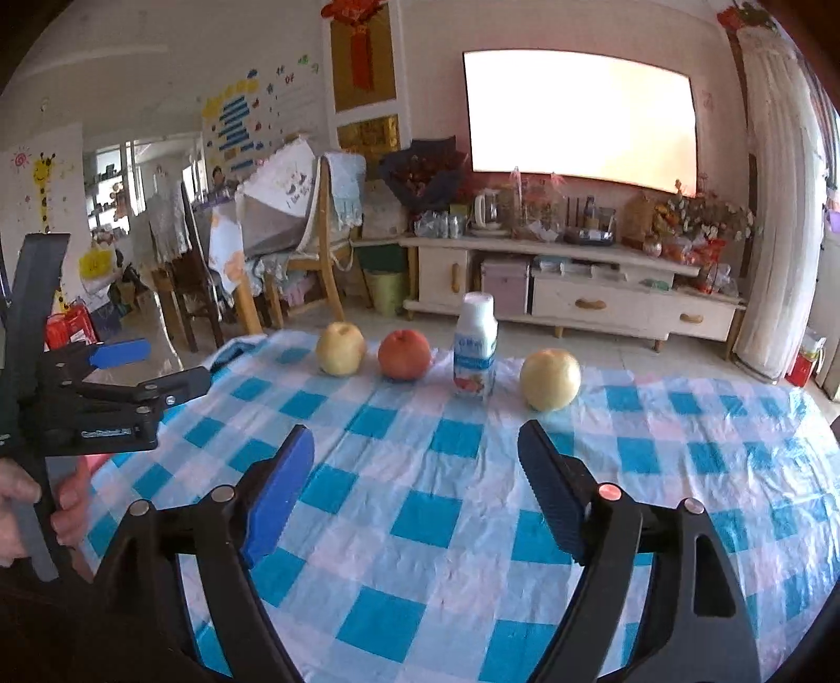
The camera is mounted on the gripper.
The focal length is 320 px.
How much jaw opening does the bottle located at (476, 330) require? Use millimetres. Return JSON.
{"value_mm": 51}
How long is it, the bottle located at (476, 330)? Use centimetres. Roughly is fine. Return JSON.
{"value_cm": 13}
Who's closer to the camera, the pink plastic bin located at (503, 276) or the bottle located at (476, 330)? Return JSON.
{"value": "bottle"}
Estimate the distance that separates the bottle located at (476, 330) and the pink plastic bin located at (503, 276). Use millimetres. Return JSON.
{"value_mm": 1069}
